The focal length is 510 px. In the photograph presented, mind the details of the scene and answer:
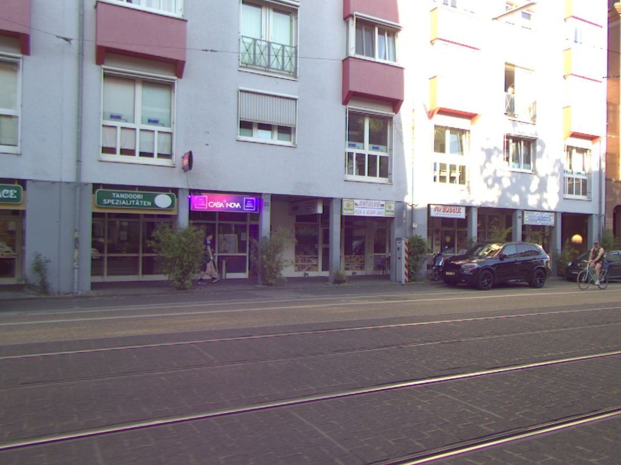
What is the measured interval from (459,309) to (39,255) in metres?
11.4

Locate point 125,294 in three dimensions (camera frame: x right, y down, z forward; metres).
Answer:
(-5.31, 1.72, 14.93)

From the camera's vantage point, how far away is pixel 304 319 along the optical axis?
980cm

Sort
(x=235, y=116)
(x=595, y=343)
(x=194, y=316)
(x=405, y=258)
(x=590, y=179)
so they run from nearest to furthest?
(x=595, y=343) < (x=194, y=316) < (x=235, y=116) < (x=405, y=258) < (x=590, y=179)

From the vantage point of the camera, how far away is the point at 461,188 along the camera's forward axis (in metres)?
21.9

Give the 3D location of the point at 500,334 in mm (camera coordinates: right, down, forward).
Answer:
(2944, 1508, 7817)

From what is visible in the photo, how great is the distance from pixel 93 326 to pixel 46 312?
310 cm

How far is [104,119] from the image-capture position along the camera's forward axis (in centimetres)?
1550

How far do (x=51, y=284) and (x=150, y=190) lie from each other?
3.79 meters

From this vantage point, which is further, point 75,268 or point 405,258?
point 405,258

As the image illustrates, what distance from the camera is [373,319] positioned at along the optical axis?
913 centimetres

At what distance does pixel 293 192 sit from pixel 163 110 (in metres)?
5.04

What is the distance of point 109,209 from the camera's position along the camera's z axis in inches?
611

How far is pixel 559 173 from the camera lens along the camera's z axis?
24834 mm

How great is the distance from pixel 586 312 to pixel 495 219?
1753cm

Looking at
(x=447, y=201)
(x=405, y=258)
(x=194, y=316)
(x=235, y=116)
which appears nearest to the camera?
(x=194, y=316)

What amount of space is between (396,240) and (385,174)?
8.24ft

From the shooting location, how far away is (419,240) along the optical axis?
20.0 meters

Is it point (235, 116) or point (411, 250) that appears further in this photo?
point (411, 250)

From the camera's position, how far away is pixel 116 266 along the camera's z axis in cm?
1830

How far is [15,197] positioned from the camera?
1431 centimetres

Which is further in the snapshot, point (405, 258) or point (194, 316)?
point (405, 258)

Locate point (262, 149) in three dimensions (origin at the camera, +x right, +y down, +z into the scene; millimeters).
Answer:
(-1634, -2723, 17576)
